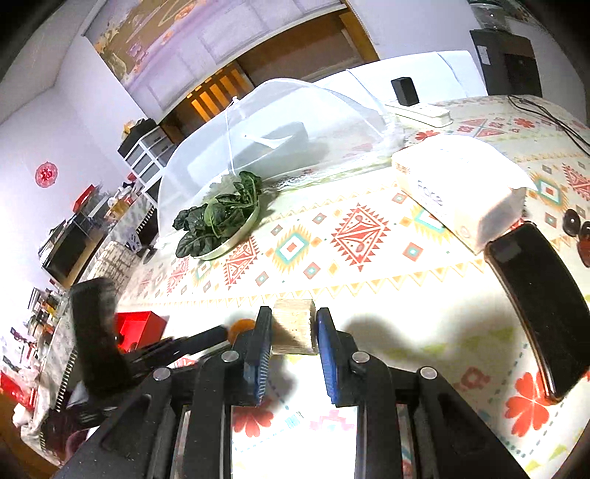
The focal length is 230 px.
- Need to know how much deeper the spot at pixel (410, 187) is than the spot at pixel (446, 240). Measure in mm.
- 34 millimeters
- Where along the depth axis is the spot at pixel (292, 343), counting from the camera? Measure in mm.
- 110 millimeters
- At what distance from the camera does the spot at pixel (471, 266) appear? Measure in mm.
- 156 millimeters
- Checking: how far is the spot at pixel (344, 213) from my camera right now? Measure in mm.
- 290 millimeters
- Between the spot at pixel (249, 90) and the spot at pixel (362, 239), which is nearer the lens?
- the spot at pixel (362, 239)
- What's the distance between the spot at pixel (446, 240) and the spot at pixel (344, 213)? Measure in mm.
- 139 millimeters
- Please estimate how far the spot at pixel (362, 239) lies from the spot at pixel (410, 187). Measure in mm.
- 83 millimeters
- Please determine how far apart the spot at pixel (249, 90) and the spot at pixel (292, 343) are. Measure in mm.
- 1574 millimeters
